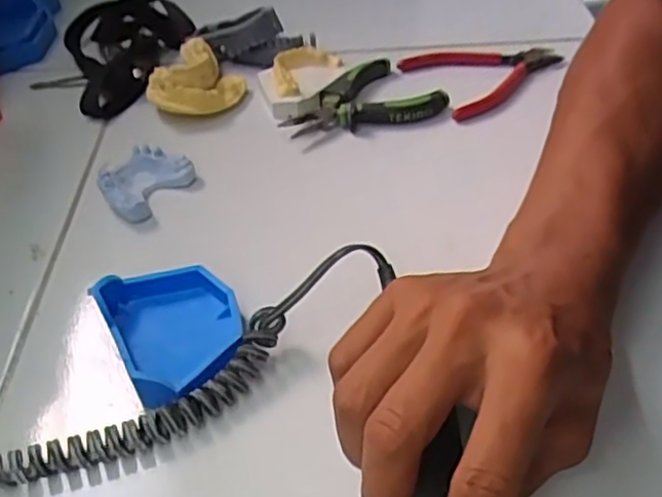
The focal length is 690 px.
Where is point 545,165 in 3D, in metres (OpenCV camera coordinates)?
(0.118, -0.045, 0.377)

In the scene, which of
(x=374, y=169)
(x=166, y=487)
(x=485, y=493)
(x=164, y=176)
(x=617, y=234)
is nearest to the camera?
(x=485, y=493)

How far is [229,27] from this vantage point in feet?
1.72

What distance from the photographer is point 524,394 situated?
0.785 ft

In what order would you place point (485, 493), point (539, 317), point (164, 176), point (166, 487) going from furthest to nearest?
point (164, 176), point (166, 487), point (539, 317), point (485, 493)

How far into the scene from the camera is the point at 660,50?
38.1 centimetres

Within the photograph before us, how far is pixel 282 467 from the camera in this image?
301mm

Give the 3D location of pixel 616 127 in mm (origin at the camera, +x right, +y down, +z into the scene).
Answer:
(151, -64, 363)

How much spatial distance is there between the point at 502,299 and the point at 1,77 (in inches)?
17.54

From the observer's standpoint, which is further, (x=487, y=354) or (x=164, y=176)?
(x=164, y=176)

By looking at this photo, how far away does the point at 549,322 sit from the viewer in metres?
0.26

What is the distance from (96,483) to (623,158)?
297 millimetres

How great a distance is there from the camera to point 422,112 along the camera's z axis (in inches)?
18.89

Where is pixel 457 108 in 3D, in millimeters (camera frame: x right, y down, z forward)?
(89, -99, 485)

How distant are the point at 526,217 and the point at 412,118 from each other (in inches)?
6.03

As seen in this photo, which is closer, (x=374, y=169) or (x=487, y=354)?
(x=487, y=354)

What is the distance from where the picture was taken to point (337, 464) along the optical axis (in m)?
0.30

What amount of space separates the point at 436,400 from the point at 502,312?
0.140ft

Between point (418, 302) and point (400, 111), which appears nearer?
point (418, 302)

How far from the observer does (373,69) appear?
1.710 feet

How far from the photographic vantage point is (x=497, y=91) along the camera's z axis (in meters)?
0.50

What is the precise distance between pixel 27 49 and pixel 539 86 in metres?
0.40

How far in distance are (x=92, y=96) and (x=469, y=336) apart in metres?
0.37
